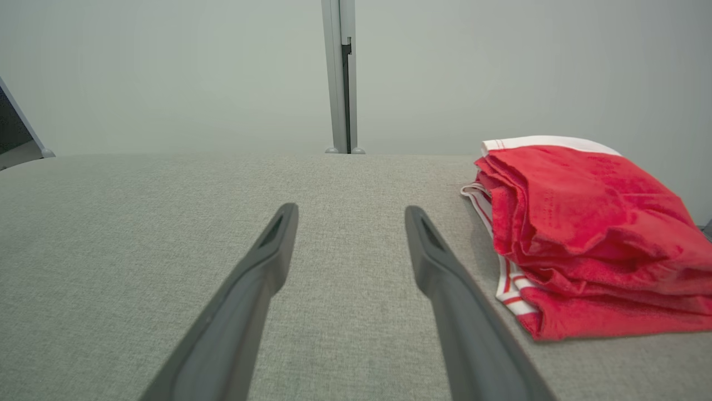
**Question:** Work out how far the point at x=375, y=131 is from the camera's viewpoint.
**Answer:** 692 mm

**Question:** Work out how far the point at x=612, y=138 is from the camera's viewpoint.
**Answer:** 618 mm

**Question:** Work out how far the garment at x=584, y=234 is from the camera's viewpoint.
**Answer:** 180 mm

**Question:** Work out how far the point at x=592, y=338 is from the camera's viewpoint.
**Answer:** 172 mm

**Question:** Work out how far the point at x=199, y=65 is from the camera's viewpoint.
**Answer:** 653 mm

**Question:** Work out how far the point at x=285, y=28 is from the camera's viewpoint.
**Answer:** 589 mm

